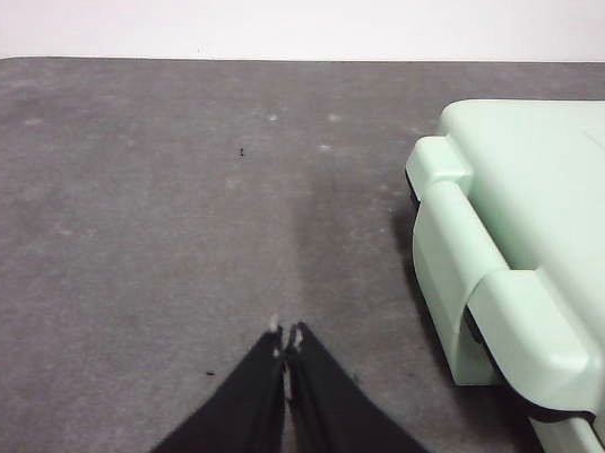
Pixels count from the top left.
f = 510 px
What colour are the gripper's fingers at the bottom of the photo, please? The gripper's fingers are black.
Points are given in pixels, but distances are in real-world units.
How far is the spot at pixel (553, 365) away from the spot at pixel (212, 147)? 35.2 centimeters.
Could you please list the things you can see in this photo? I can see a lidded appliance or case, the dark tips of a gripper, and a worn surface with a few small specks on it.
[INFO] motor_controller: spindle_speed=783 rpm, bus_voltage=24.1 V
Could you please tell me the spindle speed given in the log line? 783 rpm
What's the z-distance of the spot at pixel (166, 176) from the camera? 41.2 centimeters.
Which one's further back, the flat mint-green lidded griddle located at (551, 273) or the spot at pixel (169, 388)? The spot at pixel (169, 388).
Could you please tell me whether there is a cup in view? No, there is no cup in view.
